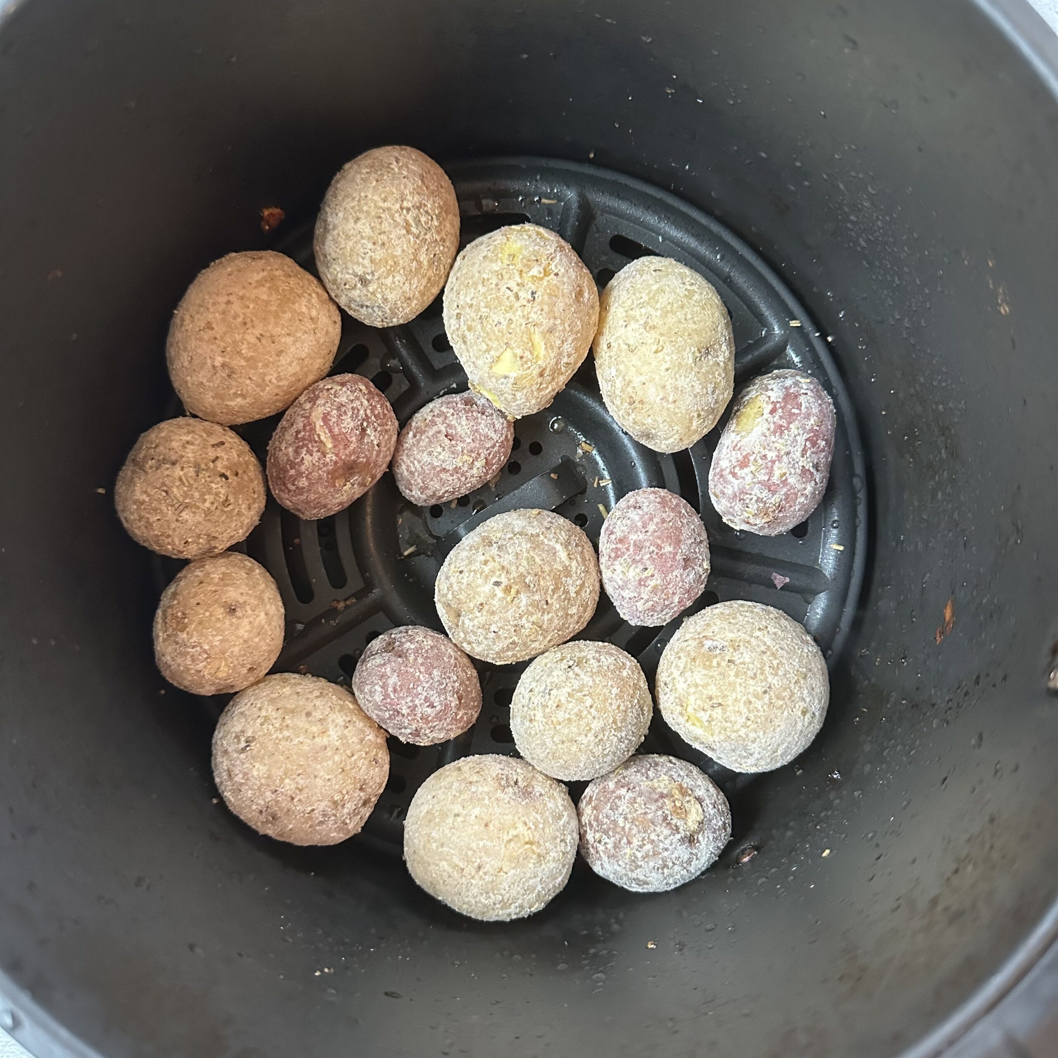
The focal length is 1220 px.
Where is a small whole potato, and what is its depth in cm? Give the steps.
Pixel: (664, 352)
Endpoints: (652, 257), (675, 450)
Apparent span = √((675 − 652)² + (450 − 257)²) = 194 px
Actual span ≈ 4.9 cm
Distance = focal length × actual span ÷ apparent span = 1220 × 4.9 ÷ 194 = 30.8 cm
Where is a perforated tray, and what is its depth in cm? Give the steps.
Pixel: (560, 465)
Endpoints: (216, 714), (792, 296)
Apparent span = √((792 − 216)² + (714 − 296)²) = 712 px
Actual span ≈ 19.8 cm
Distance = focal length × actual span ÷ apparent span = 1220 × 19.8 ÷ 712 = 33.9 cm
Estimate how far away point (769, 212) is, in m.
0.324
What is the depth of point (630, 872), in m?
0.305
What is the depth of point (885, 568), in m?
0.326
